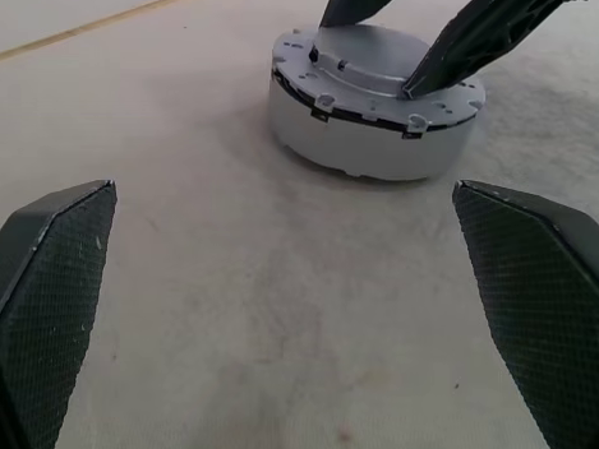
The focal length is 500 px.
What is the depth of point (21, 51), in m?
0.291
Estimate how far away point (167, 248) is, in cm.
18.0
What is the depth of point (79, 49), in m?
0.298
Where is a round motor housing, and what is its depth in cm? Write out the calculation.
Pixel: (340, 112)
Edges: (269, 87), (476, 116)
Size in the image = sqrt((476 - 269)**2 + (116 - 87)**2) = 209 px
Actual size ~ 8.6 cm
Distance = focal length * actual size / size in the image = 500 * 8.6 / 209 = 20.6 cm
